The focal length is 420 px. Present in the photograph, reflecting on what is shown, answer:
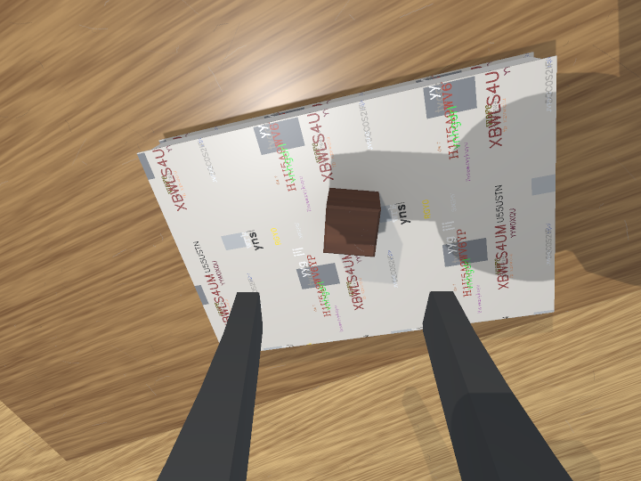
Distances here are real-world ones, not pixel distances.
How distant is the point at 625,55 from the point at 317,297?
193 millimetres

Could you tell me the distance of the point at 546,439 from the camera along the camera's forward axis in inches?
12.53

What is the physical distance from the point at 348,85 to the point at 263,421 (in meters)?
0.26

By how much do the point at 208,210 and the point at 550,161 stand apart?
0.17m

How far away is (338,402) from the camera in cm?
31.8

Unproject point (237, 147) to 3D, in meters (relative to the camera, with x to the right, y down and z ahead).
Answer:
(-0.040, -0.045, 0.204)

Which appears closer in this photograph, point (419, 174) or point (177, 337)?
point (419, 174)

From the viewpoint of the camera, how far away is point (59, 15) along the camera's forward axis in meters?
0.21

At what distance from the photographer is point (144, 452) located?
1.196 feet

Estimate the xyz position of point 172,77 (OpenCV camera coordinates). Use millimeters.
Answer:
(-77, -84, 218)

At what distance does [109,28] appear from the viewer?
0.21 meters

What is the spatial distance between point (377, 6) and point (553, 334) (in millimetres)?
225

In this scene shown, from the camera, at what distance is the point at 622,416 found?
0.989ft

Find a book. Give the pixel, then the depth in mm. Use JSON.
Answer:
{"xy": [428, 178], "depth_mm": 204}

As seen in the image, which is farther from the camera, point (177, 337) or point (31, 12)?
point (177, 337)

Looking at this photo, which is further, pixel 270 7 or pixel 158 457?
pixel 158 457

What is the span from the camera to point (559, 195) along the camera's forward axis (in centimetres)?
23.0

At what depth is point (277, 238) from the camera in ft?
0.74

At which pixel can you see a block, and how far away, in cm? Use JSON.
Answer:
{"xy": [352, 222], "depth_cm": 19.0}
